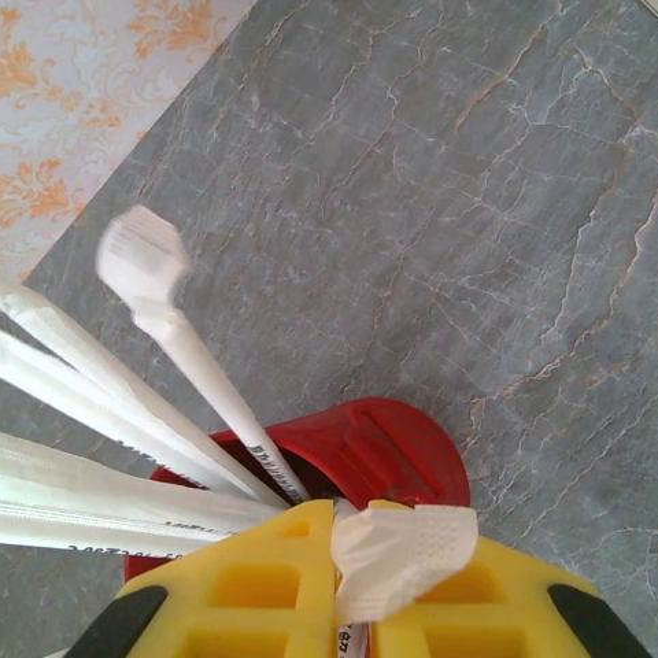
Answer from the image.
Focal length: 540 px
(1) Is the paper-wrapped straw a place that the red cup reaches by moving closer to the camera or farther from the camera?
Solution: Closer.
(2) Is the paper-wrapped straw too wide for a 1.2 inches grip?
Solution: No.
